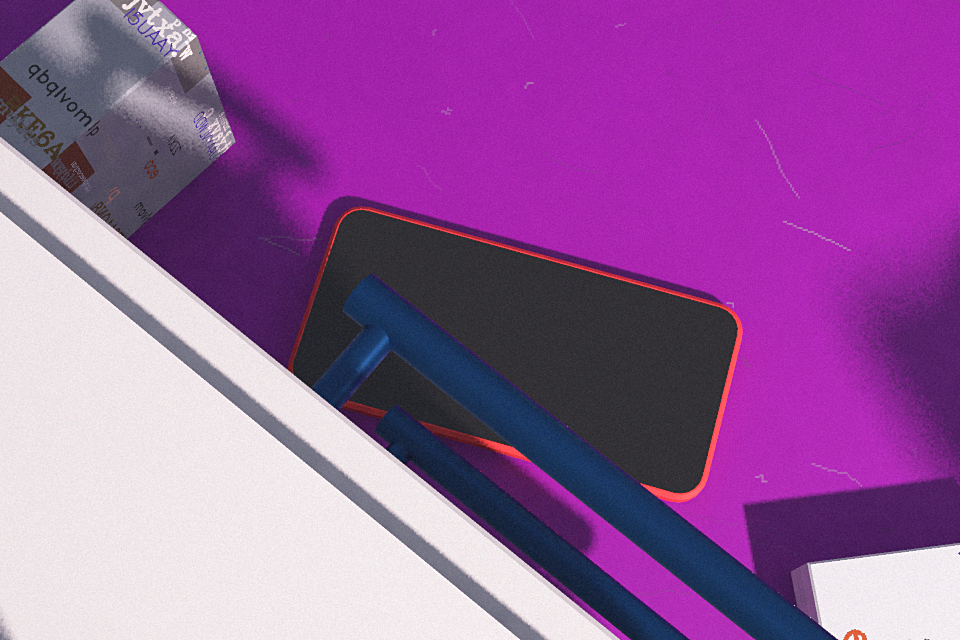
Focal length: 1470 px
- Need depth of the phone at [543, 338] from the camera. Report lengths in cm. Reply in plain English.
- It's 51.8 cm away.
- Distance of the surface at [675, 295] from the lens, in cm? Reply in plain English.
- Its depth is about 52.3 cm.
- Camera distance of the surface at [797, 54], in cm? Reply in plain English.
- 56.0 cm, roughly.
